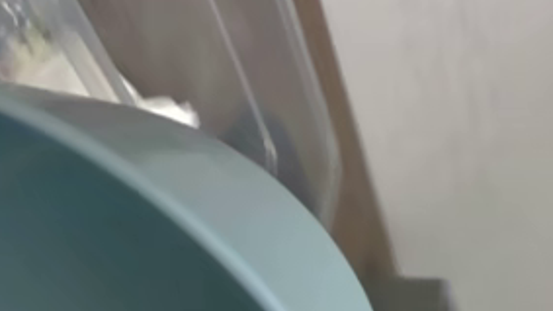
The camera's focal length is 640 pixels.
Query: I need the actual distance from the spot at (315, 184) to the spot at (297, 44), not the on-screen one. A rough figure will do. Use a full sentence.
Result: The spot at (297, 44) lies at a distance from the spot at (315, 184) of about 7 centimeters.
Query: distance from the spot at (374, 227) to the spot at (327, 188)? A rough figure will do. Use a full sentence.
Result: Taking depth into account, the spot at (374, 227) and the spot at (327, 188) are 49 centimeters apart.
Query: Guess how far the spot at (327, 188) is from the lens. A rough figure will do. Use a full sentence.
Result: As far as I can tell, the spot at (327, 188) is 32 centimeters from the camera.
Query: How far is the spot at (436, 202) from me, looking through this camera? A rough figure will do. Use a full sentence.
Result: In this image, the depth of the spot at (436, 202) is roughly 79 centimeters.
Query: Determine whether the spot at (315, 184) is positioned farther from the camera than the spot at (518, 186). Yes or no?
Result: No.
Query: Estimate how far from the lens the spot at (374, 227) is. A rough figure will do. Use a full sentence.
Result: The spot at (374, 227) is at a depth of 80 centimeters.
Query: How far away from the viewer does the spot at (297, 44) sit? A rough figure will do. Use a full sentence.
Result: In this image, the depth of the spot at (297, 44) is roughly 30 centimeters.
